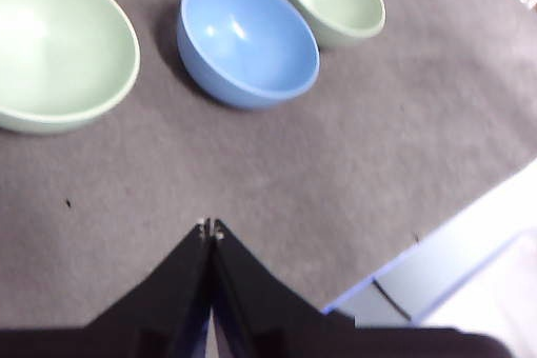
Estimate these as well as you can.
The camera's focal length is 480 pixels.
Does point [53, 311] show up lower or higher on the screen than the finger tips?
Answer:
In the image, point [53, 311] appears lower than the finger tips.
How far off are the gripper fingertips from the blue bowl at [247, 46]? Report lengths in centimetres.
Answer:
36.4 centimetres from the fingertips.
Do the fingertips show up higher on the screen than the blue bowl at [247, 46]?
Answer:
No.
